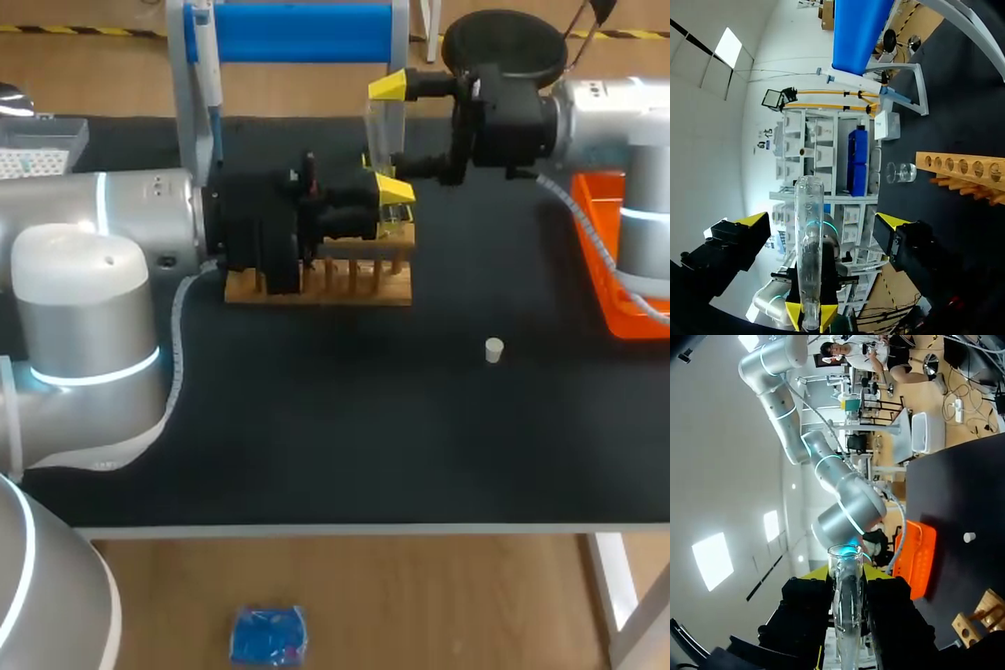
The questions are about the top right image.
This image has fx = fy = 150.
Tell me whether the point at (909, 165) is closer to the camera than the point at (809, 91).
yes

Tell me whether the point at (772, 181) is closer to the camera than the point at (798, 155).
no

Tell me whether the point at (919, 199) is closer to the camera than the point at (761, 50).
yes

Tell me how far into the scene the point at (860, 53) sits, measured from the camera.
approx. 0.20 m

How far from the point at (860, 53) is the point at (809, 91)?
approx. 1.93 m

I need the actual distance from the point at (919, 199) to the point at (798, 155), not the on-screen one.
approx. 1.69 m

